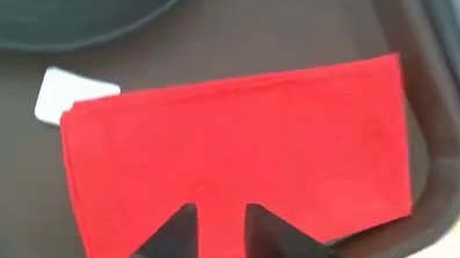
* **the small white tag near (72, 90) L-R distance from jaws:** Left 8 cm
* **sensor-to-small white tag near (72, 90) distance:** 25 cm
